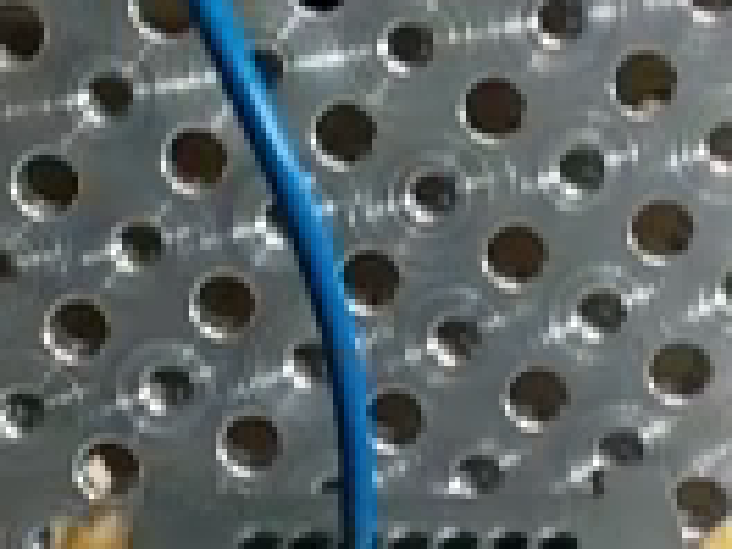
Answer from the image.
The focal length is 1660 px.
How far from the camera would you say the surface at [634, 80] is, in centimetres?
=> Approximately 23 centimeters.
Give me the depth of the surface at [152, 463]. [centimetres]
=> Approximately 23 centimeters.
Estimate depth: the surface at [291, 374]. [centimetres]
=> Approximately 23 centimeters.
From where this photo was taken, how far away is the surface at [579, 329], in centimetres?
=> Approximately 23 centimeters.
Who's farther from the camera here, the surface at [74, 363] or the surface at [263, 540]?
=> The surface at [74, 363].
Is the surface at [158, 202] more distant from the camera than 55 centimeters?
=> Nope.
